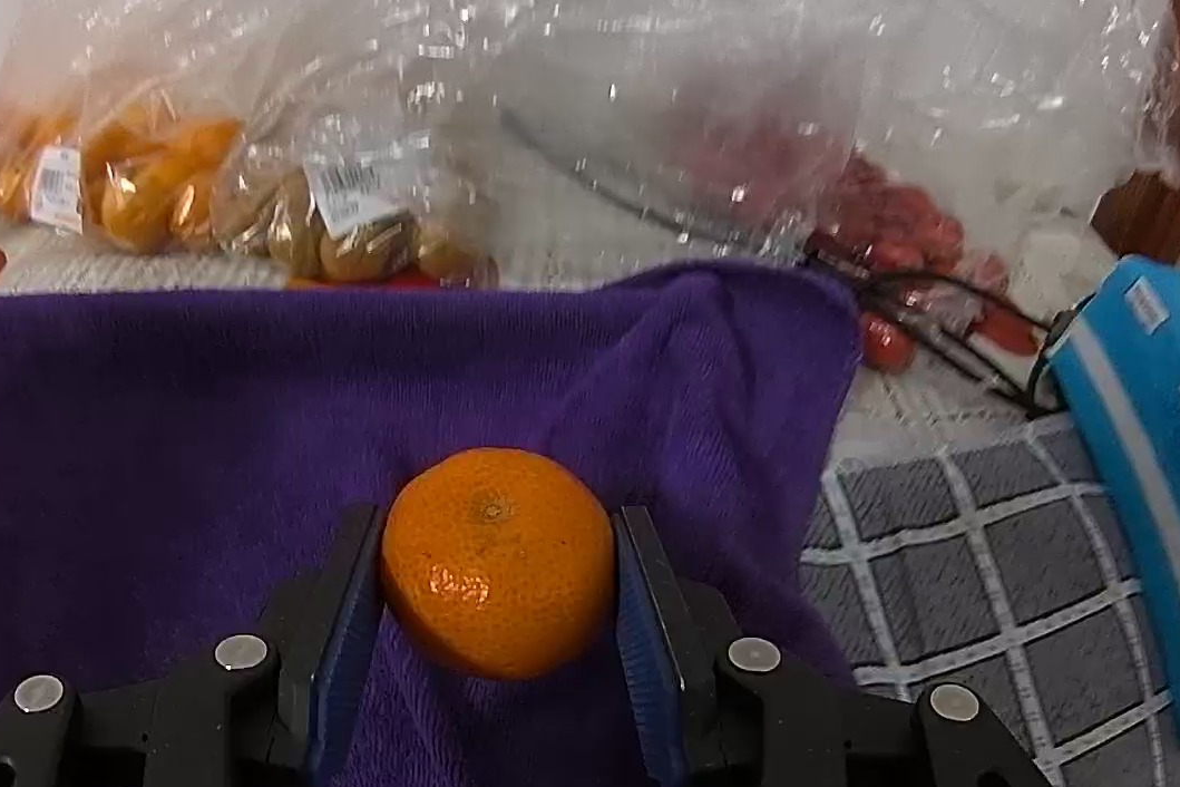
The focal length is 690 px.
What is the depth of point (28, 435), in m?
0.192
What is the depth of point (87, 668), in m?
0.140
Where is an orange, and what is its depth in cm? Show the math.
Position in the image: (499, 547)
Edges: (381, 563), (613, 563)
Size in the image = 613 - 381 = 232 px
Actual size: about 3.6 cm
Distance = focal length * actual size / size in the image = 690 * 3.6 / 232 = 10.7 cm
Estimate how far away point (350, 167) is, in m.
0.240
